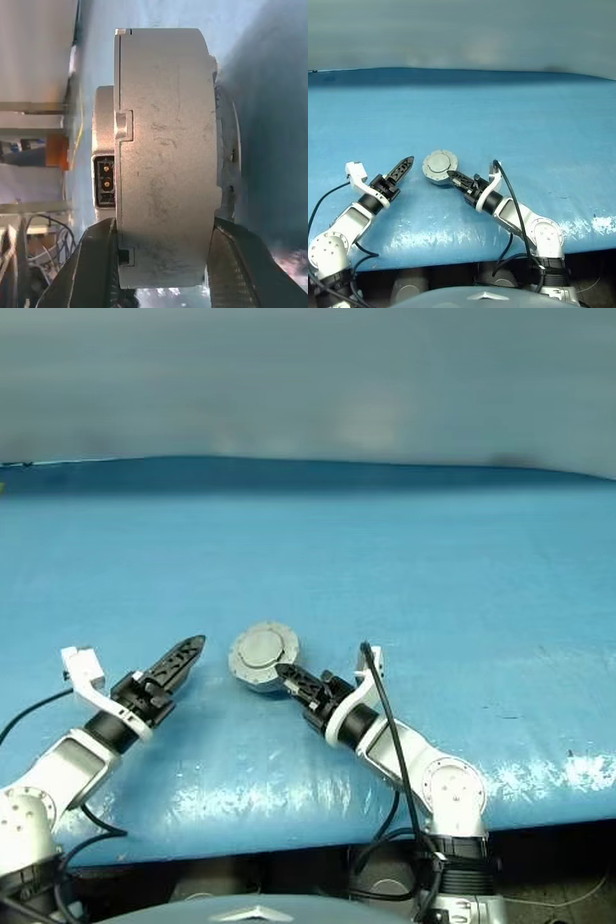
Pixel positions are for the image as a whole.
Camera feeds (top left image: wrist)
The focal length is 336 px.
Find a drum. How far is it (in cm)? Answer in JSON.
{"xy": [163, 157], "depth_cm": 8.5}
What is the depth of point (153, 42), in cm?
9.5
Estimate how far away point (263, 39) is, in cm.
12.7
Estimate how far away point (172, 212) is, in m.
0.086
